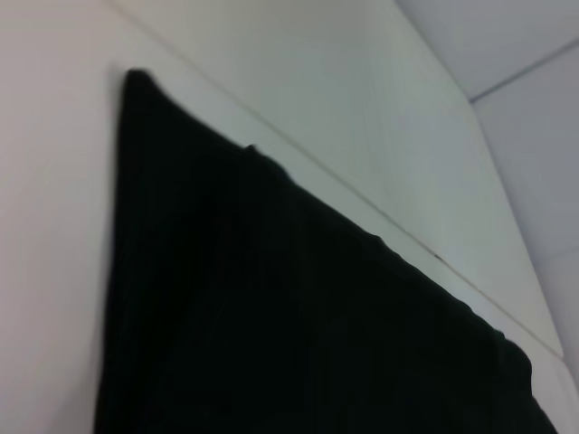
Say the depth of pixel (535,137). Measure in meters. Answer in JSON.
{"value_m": 1.057}
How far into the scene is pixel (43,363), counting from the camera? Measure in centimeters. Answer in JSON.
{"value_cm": 18.3}
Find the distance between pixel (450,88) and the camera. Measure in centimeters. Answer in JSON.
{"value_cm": 103.8}
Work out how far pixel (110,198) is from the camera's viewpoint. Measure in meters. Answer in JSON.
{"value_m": 0.238}
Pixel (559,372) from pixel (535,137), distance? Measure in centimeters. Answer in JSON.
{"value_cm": 46.1}
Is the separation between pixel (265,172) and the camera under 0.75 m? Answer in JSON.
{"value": true}
